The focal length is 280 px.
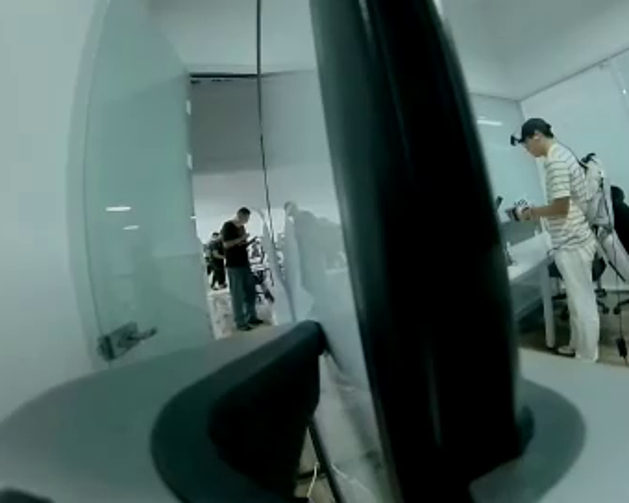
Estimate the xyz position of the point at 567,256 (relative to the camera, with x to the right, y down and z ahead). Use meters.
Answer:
(1.540, 0.105, 1.318)

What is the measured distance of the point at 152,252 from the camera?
1051mm

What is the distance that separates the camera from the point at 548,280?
1652 mm

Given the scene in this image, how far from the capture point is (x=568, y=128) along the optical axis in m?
1.897

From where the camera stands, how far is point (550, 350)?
5.593 ft

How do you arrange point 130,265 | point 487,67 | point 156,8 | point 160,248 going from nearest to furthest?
point 130,265, point 160,248, point 156,8, point 487,67

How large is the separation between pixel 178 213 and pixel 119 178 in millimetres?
485

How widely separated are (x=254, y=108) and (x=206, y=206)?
136.7cm

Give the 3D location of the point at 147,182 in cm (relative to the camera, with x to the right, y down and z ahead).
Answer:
(-67.5, -24.8, 104.5)

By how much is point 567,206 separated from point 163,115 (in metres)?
2.255

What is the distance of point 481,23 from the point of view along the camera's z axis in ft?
6.921

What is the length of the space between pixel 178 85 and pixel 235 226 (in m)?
2.498

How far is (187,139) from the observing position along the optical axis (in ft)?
4.907

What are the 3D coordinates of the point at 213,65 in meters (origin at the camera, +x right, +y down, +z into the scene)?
(-0.681, -1.116, 1.492)

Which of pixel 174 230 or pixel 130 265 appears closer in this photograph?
pixel 130 265

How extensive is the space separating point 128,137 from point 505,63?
3.525 m

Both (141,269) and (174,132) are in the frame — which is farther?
(174,132)

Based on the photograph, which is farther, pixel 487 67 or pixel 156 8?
pixel 487 67

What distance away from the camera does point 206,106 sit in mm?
3138

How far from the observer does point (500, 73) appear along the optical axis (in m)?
2.191

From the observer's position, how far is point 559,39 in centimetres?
155.3

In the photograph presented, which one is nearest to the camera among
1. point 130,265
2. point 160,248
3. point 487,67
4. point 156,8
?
point 130,265

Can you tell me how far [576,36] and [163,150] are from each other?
3518 millimetres
